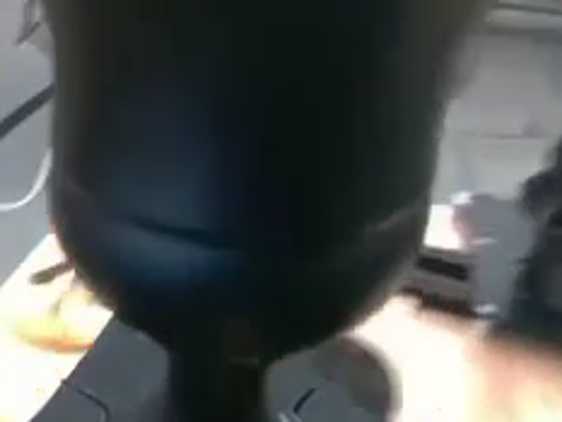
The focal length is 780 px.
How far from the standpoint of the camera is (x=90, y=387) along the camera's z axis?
0.240 ft

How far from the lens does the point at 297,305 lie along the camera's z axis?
0.219 feet

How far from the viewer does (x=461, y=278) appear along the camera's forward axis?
2.325ft

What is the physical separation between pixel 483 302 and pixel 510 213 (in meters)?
0.140

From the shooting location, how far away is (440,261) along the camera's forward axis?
0.718m

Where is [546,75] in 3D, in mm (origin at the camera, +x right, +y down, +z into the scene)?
(1174, -623, 3918)

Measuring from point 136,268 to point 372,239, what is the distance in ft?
0.066

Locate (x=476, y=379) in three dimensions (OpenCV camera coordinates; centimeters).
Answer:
(13.6, 12.2, 61.4)

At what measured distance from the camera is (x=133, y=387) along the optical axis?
0.241ft

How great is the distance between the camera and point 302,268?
6.6 cm

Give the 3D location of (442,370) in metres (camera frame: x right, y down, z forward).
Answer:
(0.113, 0.117, 0.617)

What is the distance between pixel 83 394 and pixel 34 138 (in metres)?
2.692

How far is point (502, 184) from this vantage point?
2.897m

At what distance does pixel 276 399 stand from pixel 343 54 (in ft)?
0.104

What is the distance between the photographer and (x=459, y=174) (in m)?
2.930

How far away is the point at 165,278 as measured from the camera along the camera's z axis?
65 millimetres
